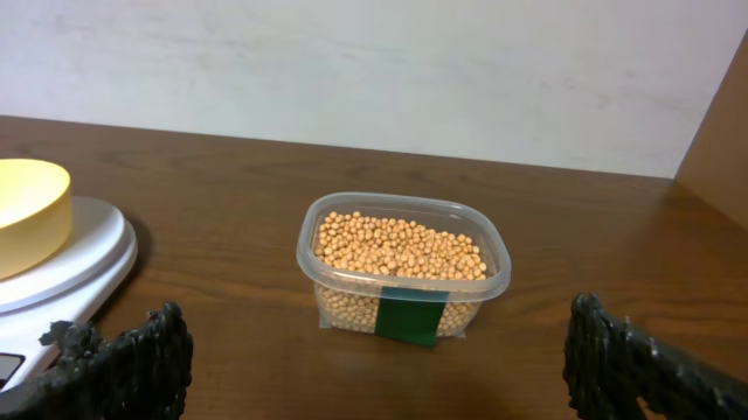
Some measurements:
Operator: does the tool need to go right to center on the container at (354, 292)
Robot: no
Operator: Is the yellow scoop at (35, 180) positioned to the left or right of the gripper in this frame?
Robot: left
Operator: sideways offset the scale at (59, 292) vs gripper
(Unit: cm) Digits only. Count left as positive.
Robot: 22.2
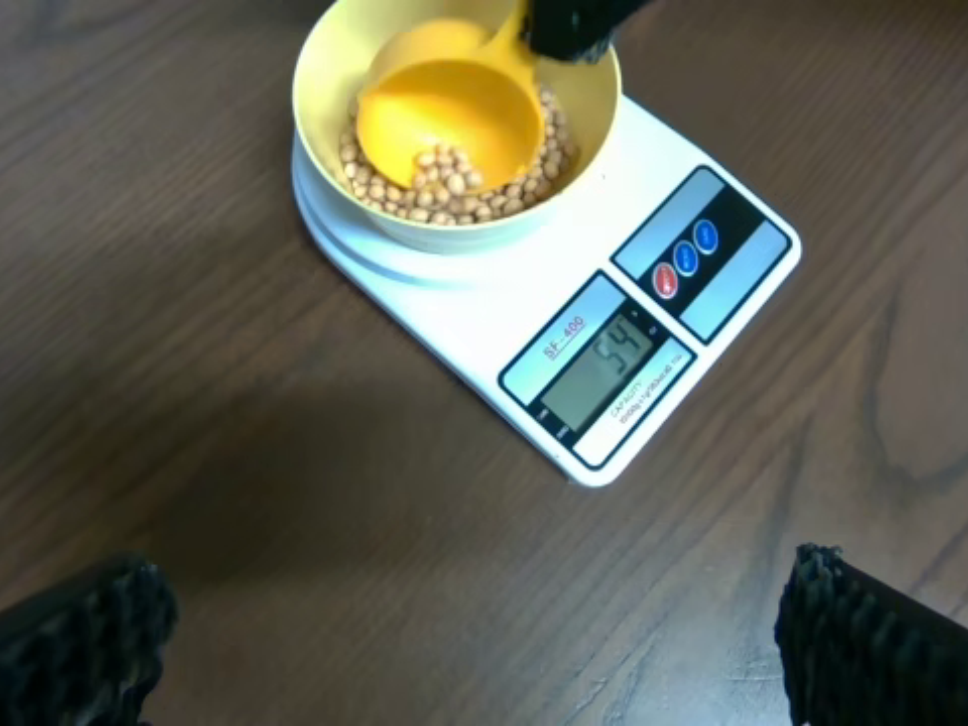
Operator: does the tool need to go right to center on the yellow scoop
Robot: no
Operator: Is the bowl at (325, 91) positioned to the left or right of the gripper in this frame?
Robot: left
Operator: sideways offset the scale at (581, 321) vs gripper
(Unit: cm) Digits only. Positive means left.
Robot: -4.2
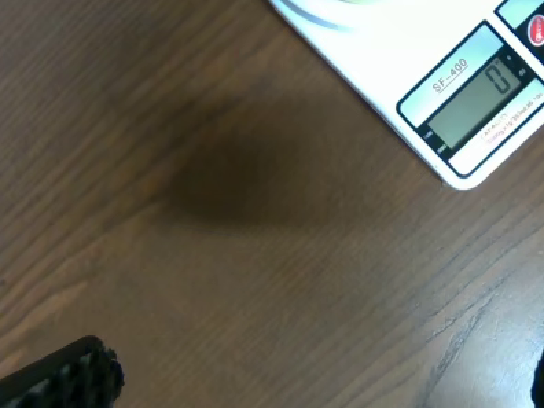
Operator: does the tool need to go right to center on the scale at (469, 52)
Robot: yes
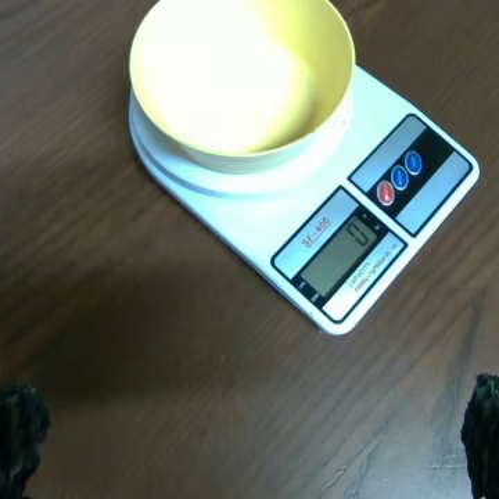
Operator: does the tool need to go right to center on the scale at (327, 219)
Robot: yes
